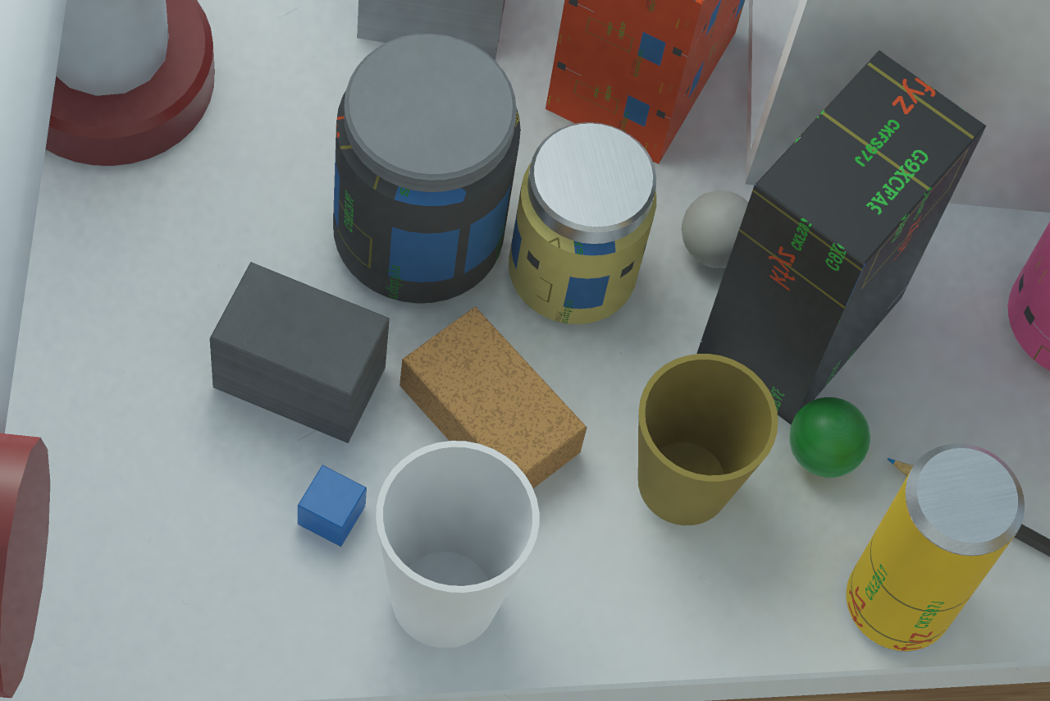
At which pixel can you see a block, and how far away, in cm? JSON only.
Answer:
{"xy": [299, 351], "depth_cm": 112.9}

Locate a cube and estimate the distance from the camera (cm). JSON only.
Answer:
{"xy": [331, 506], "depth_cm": 112.9}

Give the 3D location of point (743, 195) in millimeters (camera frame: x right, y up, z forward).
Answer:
(115, 81, 1254)

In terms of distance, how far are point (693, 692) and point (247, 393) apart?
10.27 inches

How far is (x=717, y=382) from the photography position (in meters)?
1.136

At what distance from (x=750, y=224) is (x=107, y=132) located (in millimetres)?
337

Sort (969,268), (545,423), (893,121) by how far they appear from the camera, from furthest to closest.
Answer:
(969,268) > (545,423) > (893,121)

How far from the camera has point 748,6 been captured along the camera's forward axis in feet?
4.294

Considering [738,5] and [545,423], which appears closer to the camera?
[545,423]

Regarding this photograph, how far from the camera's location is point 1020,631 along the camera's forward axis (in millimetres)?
1158

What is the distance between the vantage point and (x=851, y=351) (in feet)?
3.947

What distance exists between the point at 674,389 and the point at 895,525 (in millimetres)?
135

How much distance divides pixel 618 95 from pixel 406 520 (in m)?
0.264

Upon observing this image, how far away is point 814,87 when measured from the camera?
3.846ft

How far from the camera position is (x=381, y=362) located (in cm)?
117.0

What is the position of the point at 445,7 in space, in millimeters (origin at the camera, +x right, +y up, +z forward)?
(-41, 178, 1240)

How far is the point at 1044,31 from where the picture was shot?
44.07 inches

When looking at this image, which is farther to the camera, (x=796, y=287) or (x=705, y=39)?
(x=705, y=39)

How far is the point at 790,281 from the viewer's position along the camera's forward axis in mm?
1097
